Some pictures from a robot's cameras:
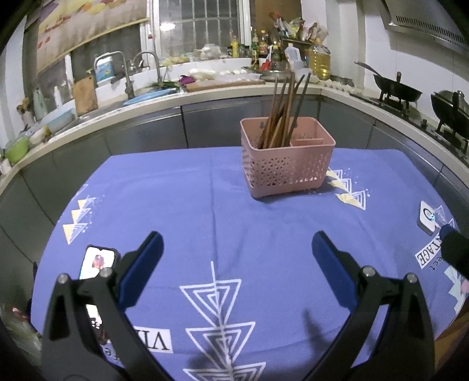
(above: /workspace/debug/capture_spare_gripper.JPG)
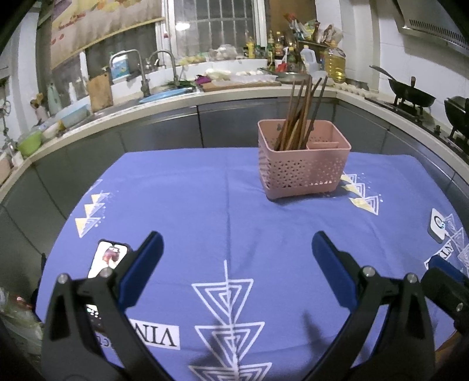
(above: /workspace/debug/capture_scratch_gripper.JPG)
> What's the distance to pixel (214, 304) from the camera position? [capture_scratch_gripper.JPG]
About 0.197m
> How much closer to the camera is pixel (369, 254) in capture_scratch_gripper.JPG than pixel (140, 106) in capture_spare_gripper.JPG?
0.410m
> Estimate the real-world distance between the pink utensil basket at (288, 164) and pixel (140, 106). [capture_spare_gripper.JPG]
About 0.665m
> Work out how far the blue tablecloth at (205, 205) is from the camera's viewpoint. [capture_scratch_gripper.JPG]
About 0.332m
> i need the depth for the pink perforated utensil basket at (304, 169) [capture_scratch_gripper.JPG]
About 0.297m
